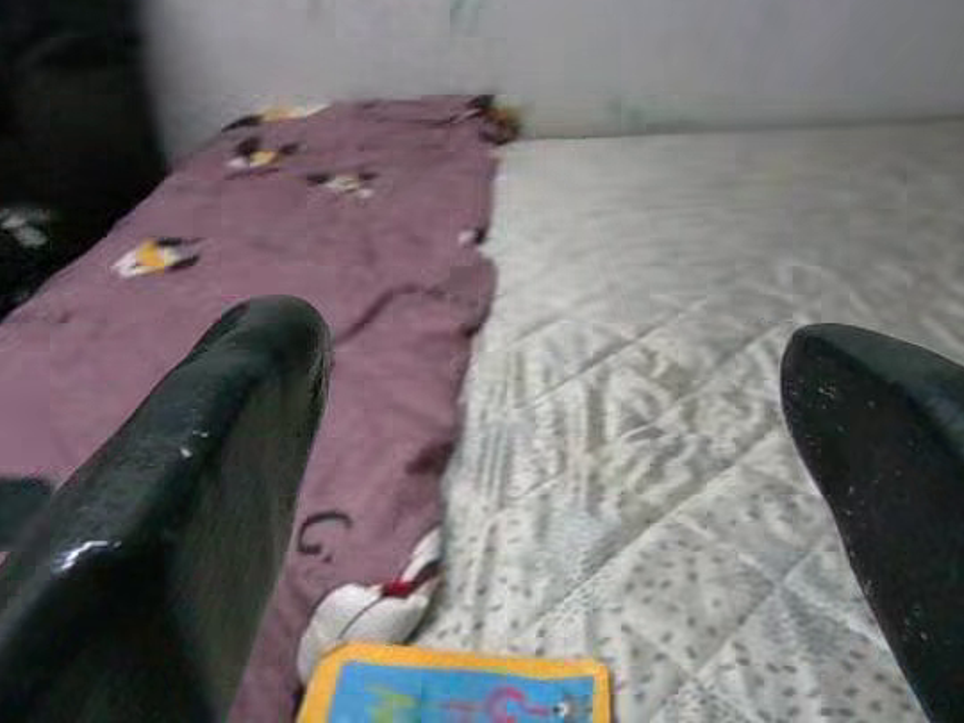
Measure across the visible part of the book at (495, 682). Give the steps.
Actual span ~ 18.7 cm
Edge pixels: (309, 682), (611, 682)
Apparent span = 611 - 309 = 302 px
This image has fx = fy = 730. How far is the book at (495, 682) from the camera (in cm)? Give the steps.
Distance = focal length * actual span / apparent span = 730 * 18.7 / 302 = 45.2 cm
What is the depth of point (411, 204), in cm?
112.9
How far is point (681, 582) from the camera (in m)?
0.514
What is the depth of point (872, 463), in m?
0.080
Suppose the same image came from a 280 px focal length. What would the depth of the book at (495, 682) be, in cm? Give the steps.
Distance = focal length * actual span / apparent span = 280 * 18.7 / 302 = 17.3 cm
